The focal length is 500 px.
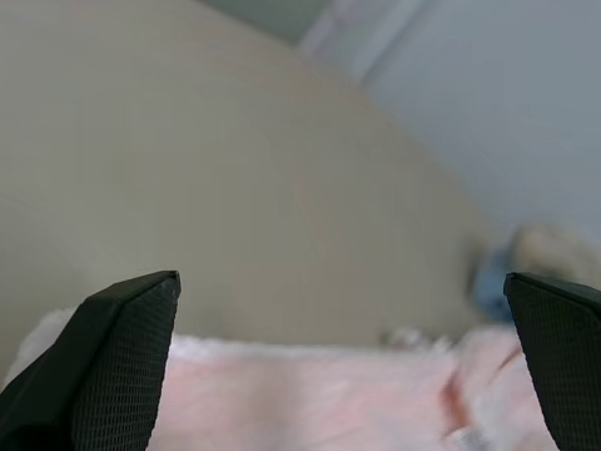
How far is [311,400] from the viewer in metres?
0.204

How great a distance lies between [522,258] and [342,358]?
264mm

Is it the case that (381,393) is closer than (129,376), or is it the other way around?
(129,376)

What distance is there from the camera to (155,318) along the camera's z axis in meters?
0.088

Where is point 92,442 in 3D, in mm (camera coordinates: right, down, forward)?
(-26, 27, 60)

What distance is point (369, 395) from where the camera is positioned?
9.15 inches

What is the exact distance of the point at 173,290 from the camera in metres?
0.098

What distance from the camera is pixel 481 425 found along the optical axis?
0.271 metres

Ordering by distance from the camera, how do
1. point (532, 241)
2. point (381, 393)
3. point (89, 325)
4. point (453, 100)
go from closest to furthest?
point (89, 325), point (381, 393), point (532, 241), point (453, 100)

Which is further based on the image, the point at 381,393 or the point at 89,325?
the point at 381,393

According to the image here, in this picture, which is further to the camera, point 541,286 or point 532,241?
point 532,241

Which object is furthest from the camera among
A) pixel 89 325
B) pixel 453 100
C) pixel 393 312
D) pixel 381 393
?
pixel 453 100

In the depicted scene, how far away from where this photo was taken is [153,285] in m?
0.087

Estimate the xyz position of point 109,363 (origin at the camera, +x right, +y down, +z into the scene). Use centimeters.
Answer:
(-2.6, 1.9, 6.7)

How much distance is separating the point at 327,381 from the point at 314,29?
82.5 cm

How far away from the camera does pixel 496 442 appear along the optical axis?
0.267m

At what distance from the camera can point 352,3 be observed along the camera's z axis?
89.1cm

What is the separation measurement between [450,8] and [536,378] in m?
0.862

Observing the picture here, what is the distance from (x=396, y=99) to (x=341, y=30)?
0.167 meters

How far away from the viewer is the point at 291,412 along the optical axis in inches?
7.60

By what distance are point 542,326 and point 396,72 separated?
83.4 cm

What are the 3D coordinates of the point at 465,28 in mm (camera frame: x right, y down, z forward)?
(270, -325, 827)

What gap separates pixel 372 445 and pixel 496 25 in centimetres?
78.8
